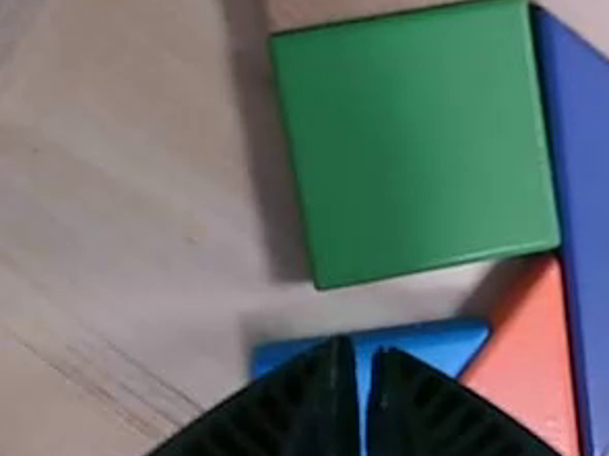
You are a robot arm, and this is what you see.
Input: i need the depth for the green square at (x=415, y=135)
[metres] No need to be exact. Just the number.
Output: 0.12
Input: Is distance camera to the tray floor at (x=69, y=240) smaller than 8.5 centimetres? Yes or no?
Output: no
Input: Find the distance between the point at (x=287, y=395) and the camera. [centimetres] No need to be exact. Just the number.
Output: 11
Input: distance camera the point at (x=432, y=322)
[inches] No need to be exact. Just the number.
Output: 5
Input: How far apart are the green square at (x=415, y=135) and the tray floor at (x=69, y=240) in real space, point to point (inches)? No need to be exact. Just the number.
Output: 2
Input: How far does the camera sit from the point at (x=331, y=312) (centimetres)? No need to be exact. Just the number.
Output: 14
